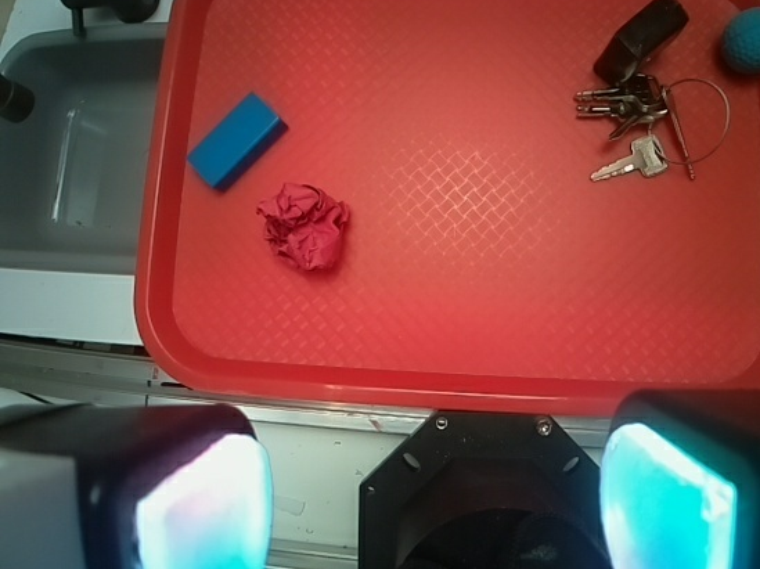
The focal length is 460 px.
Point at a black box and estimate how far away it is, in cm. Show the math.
Location: (643, 36)
Opposite edges: (599, 75), (679, 3)
Size in pixels = √((679 - 599)² + (75 - 3)²) = 108 px
True size ≈ 6.0 cm
Distance = focal length · true size / size in pixels = 460 · 6.0 / 108 = 25.6 cm
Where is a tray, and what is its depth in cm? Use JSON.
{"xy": [471, 381], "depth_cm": 27.3}
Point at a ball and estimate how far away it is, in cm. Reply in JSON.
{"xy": [756, 42], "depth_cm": 26.2}
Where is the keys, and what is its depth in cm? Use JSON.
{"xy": [647, 158], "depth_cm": 28.3}
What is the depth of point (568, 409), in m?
0.260
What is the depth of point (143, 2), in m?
0.310
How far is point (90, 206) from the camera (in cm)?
31.6
